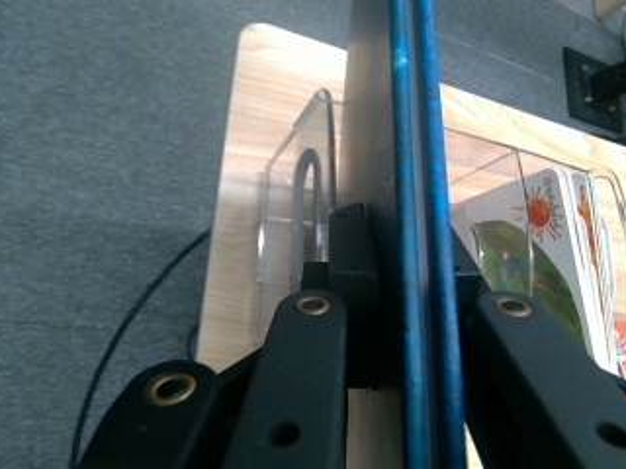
**Question:** Which one is farther, camera-wise: the surface at [554, 178] or the surface at [51, 374]? Reply in plain English.
**Answer:** Out of the surface at [554, 178] and the surface at [51, 374], the one further from the camera is the surface at [51, 374].

**Question:** Is the surface at [509, 323] or the surface at [139, 126] the nearer one? Reply in plain English.
**Answer:** Of the surface at [509, 323] and the surface at [139, 126], the one in front from the camera's view is the surface at [509, 323].

**Question:** What's the range from the camera to the surface at [384, 264] (cm)? Reply in plain English.
**Answer:** In this image, the depth of the surface at [384, 264] is roughly 8.1 centimeters.

